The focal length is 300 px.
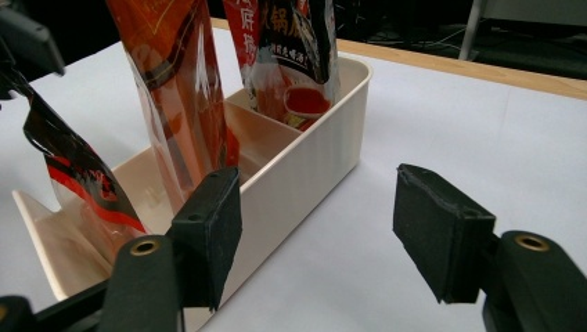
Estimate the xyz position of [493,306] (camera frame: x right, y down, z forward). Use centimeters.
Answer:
(4.4, 3.1, 6.5)

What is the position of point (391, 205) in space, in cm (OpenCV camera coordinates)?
(8.1, 3.3, 24.7)

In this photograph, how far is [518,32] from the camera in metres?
1.715

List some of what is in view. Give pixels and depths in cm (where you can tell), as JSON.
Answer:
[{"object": "bin", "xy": [312, 159], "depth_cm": 20.2}, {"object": "red packet", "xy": [79, 177]}]

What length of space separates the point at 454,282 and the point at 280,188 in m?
0.125

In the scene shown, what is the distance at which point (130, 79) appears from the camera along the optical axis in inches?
19.20

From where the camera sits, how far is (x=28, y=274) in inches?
9.80

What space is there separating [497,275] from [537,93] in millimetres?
355

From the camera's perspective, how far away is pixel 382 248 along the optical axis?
0.729ft

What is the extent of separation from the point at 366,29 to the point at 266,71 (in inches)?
75.98

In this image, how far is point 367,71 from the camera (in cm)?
22.7

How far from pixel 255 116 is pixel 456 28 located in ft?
6.731

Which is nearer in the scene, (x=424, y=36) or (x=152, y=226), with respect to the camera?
(x=152, y=226)

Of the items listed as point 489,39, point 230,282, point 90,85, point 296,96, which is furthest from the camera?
point 489,39

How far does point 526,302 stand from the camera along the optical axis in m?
0.052

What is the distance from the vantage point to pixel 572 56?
1.492 m

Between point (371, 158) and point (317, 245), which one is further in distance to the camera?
point (371, 158)

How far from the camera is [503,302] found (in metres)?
0.062
